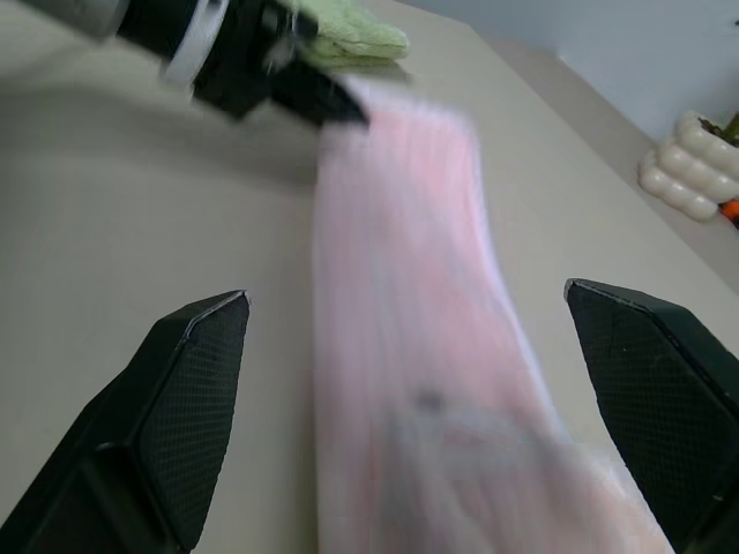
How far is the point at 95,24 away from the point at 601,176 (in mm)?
453

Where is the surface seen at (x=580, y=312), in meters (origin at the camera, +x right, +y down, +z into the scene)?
(0.048, 0.008, 0.101)

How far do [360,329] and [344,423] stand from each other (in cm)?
4.5

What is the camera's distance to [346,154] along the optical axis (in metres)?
0.276

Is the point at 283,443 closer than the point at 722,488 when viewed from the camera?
No

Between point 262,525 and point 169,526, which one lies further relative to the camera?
point 262,525

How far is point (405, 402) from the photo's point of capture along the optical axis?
0.182 meters

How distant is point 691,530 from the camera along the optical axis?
64mm

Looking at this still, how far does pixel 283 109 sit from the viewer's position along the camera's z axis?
255mm

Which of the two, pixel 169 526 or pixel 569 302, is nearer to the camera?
pixel 169 526

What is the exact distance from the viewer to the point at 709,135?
461mm

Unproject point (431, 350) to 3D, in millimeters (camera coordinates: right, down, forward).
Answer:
(30, 33, 205)

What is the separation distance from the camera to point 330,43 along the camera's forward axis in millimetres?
399

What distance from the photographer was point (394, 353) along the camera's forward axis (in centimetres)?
19.8

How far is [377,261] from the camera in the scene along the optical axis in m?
0.232

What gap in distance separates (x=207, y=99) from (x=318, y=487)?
0.191 meters

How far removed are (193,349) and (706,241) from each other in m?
0.532
